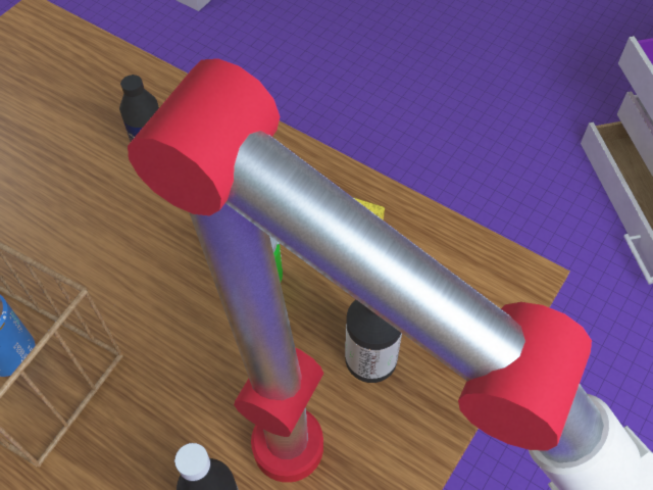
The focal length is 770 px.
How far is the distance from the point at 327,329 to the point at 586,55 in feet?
5.000

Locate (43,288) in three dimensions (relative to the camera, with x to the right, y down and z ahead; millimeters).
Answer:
(-350, 54, 954)

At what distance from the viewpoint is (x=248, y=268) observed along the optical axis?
1.846ft

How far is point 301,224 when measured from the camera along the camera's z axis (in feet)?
1.526

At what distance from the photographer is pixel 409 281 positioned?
47.2 cm

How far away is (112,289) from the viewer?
1.076 meters

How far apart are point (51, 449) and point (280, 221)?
0.632 m

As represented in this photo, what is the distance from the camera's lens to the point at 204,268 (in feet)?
3.585

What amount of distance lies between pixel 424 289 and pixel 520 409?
0.093 metres

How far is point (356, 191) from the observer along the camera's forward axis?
116.4 centimetres

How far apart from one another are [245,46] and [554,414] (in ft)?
6.317

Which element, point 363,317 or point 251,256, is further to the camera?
point 363,317

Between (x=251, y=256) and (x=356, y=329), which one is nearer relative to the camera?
(x=251, y=256)

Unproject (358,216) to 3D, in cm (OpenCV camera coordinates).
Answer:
(2.0, -1.7, 47.2)

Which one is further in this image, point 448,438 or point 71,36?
point 71,36

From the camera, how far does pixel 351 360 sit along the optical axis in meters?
0.971

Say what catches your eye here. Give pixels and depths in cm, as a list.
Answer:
- bottle (369, 344): 90.3 cm

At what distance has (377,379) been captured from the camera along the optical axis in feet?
3.244
